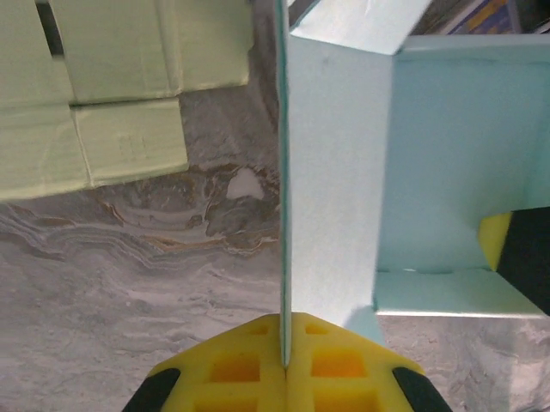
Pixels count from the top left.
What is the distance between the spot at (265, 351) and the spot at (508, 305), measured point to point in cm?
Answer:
19.0
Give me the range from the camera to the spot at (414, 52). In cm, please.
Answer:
18.0
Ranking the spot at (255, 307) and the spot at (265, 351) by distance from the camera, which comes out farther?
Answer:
spot at (255, 307)
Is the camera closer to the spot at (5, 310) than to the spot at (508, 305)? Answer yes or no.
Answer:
yes
